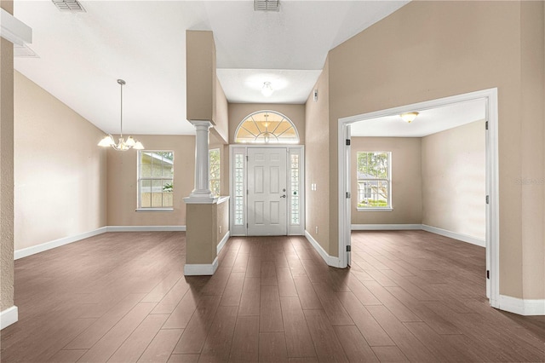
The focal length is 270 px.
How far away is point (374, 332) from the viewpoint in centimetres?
221

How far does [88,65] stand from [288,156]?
13.9 ft

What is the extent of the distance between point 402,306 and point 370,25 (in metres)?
3.47

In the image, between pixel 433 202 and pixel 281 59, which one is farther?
pixel 433 202

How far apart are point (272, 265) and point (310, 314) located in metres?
1.58

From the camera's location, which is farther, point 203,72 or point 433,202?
point 433,202

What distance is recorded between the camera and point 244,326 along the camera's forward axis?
230cm

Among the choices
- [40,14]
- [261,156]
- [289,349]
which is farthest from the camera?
[261,156]

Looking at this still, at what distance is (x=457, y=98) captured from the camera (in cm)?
288

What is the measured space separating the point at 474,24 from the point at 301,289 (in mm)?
3351

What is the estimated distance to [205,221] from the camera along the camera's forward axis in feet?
12.1

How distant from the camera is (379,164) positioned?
7574mm

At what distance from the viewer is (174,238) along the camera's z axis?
625 centimetres

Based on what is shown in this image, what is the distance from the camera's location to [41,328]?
90.1 inches

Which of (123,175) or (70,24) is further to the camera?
(123,175)

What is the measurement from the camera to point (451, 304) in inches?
108

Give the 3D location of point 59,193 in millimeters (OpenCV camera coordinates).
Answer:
(-4382, 254, 5516)

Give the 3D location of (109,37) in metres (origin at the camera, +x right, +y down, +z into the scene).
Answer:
(-2.39, -2.12, 3.94)

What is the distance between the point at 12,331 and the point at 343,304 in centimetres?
294

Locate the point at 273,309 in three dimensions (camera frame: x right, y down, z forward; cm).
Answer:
(1, 125, 261)

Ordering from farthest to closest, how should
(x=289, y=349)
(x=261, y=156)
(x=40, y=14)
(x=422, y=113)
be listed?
(x=261, y=156) > (x=422, y=113) > (x=40, y=14) > (x=289, y=349)

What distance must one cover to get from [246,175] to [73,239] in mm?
4008

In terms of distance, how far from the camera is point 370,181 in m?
7.56
